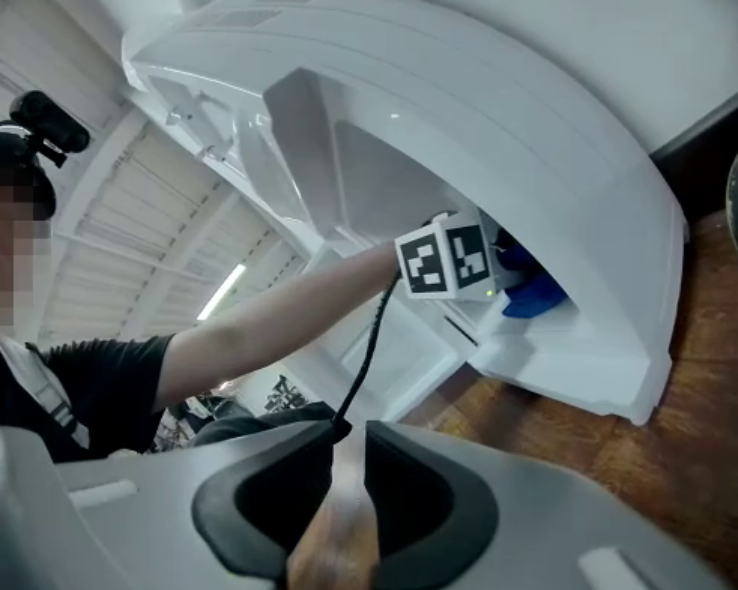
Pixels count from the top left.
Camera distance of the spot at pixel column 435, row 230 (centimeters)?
19cm
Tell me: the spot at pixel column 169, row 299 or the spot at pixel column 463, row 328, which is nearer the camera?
the spot at pixel column 463, row 328
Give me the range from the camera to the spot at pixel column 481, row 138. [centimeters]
13cm
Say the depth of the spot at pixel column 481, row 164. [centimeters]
13cm
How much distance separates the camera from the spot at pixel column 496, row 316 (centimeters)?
38cm
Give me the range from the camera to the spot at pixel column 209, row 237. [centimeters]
276cm
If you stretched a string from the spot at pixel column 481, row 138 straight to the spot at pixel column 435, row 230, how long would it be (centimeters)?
8cm
